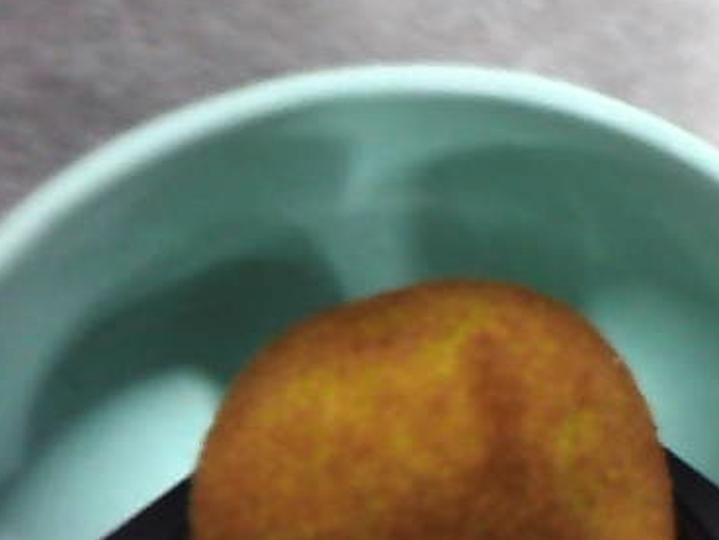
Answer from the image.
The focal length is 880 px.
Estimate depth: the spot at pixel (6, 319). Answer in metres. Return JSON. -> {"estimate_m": 0.12}
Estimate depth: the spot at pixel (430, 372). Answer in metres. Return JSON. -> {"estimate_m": 0.09}
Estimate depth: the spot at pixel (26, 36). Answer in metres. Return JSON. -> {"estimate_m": 0.14}
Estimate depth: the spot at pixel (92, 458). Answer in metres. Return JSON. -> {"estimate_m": 0.14}
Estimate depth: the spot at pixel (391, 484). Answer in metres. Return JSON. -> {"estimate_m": 0.09}
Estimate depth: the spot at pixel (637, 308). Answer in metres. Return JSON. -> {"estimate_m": 0.14}
